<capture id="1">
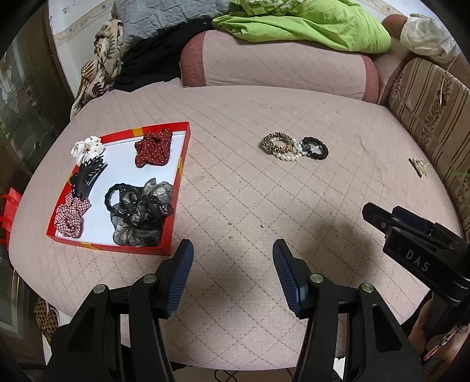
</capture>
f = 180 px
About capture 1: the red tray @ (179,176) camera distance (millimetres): 275
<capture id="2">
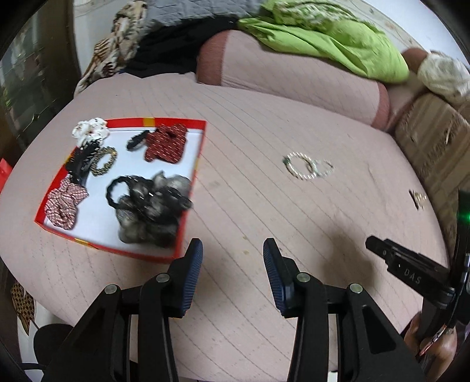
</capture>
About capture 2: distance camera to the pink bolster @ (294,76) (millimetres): 488
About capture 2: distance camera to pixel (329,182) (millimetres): 311
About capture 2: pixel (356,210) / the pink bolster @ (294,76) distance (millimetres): 478
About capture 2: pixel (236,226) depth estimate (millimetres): 235
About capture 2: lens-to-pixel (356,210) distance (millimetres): 278
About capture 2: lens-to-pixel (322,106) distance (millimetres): 544
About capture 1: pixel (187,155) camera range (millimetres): 319
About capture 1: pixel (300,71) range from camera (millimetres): 484
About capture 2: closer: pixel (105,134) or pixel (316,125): pixel (105,134)
